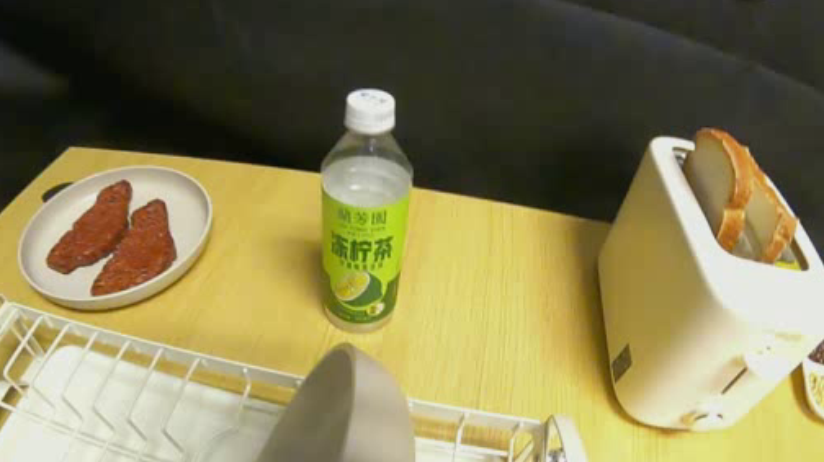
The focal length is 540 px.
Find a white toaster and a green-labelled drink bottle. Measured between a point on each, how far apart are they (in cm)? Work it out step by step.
White toaster: at (710, 309), depth ≈ 27.0 cm
Green-labelled drink bottle: at (365, 213), depth ≈ 32.2 cm
Offset across the image ≈ 21.3 cm
Depth offset = 32.2 − 27.0 = 5.2 cm
Distance = √(offset across the image² + depth offset²) = √(21.3² + 5.2²) = 21.9 cm
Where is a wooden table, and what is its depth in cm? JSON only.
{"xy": [519, 304], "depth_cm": 44.7}
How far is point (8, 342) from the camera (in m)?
0.373
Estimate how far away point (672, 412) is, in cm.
33.1
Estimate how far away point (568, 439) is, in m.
0.248
